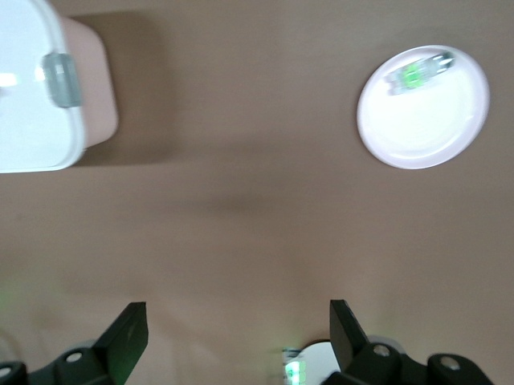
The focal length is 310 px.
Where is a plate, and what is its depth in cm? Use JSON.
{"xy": [416, 128], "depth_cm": 50.0}
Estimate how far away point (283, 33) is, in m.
0.486
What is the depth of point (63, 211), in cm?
65.2
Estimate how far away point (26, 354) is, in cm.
81.1
